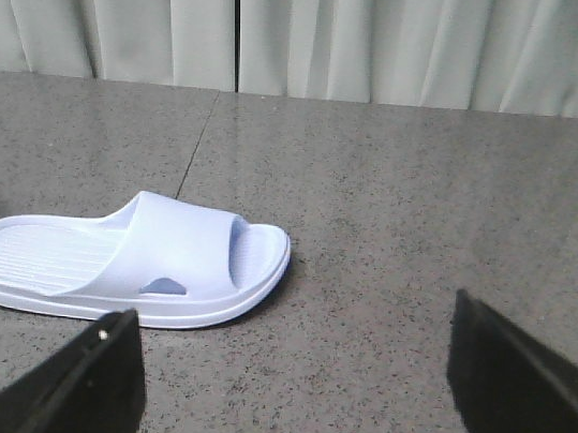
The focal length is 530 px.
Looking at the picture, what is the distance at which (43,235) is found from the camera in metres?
0.411

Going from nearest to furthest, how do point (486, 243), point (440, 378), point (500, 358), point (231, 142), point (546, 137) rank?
point (500, 358) < point (440, 378) < point (486, 243) < point (231, 142) < point (546, 137)

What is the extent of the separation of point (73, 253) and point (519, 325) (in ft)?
1.114

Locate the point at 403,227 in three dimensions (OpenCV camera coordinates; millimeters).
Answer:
(108, 10, 499)

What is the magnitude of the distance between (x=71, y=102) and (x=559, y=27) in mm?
631

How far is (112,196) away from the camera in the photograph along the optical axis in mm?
507

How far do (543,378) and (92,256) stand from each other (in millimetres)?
365

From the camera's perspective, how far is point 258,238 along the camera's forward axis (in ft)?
1.398

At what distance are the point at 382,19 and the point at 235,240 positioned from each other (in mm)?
417

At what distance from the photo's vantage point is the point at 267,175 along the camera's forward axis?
56.1cm

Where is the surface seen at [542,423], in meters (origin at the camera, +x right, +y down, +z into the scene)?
(0.037, 0.030, 0.080)

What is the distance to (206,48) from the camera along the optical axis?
706 mm

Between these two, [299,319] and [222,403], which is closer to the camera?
[222,403]

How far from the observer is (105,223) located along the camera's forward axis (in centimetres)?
42.6

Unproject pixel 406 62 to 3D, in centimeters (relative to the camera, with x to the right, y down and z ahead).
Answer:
(15.9, -20.8, 71.2)

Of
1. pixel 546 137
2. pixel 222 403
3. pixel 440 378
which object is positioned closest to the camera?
pixel 222 403

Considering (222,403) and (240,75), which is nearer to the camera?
(222,403)

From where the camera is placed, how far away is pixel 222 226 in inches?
15.96

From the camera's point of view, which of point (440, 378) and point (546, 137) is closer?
point (440, 378)

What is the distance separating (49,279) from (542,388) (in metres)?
0.362

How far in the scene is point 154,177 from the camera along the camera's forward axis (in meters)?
0.541

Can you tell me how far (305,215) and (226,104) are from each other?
10.57 inches

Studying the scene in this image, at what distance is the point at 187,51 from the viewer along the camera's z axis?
71.1 centimetres
